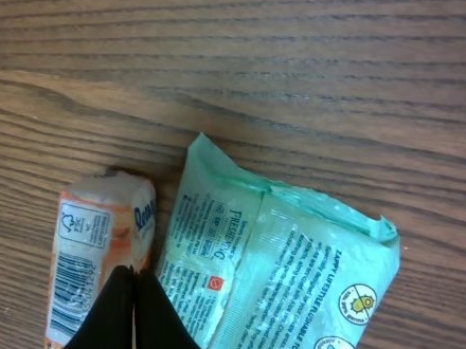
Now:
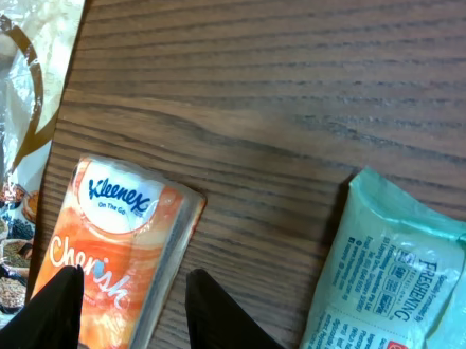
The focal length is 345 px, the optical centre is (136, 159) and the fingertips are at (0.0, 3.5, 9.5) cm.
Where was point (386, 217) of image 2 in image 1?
[210, 176]
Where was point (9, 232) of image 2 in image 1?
out of view
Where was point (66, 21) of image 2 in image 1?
out of view
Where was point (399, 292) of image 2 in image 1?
[217, 237]
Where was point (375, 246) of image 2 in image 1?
[200, 202]
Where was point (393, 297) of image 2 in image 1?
[213, 241]
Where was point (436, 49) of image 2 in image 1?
[260, 28]
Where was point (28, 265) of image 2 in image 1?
out of view
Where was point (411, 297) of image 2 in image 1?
[225, 240]
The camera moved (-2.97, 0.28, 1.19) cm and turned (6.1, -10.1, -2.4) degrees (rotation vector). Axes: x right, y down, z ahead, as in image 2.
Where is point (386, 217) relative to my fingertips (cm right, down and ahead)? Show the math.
Same point in image 1: (210, 176)
Lens distortion: small
Corrected for the turn = (210, 176) rotated by (-6.1, 10.1, 2.4) degrees = (277, 220)
Parallax in x = 277 − 386 = -109 px
Pixels from centre = 277 − 136 = 141 px
Depth = (focal length × move right − pixels from centre × move ahead) ÷ parallax = (345 × (-2.97) − 141 × 1.19) ÷ (-109) = (-1024.65 − 167.79) ÷ (-109) = -1192.44 ÷ (-109) = 10.9 cm
Right of the camera = (x − centre x) × depth ÷ focal length = (386 − 136) × 10.9 ÷ 345 = 7.9 cm
Down from the camera = (y − centre y) × depth ÷ focal length = (217 − 159) × 10.9 ÷ 345 = 1.8 cm
Offset = (right, down, depth) − fingertips = (7.9, 1.8, 10.9) − (0.0, 3.5, 9.5) = (7.9, -1.7, 1.4) cm
Between the fingers? no
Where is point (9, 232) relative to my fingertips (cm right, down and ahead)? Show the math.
Same point in image 1: out of view, so can't triangulate
Depth by eye ≈ 16.7 cm
Right of the camera = (x − centre x) × depth ÷ focal length = (9 − 136) × 16.7 ÷ 345 = -6.1 cm
Down from the camera = (y − centre y) × depth ÷ focal length = (232 − 159) × 16.7 ÷ 345 = 3.5 cm
Offset = (right, down, depth) − fingertips = (-6.1, 3.5, 16.7) − (0.0, 3.5, 9.5) = (-6.1, 0.0, 7.2) cm
Between the fingers? no
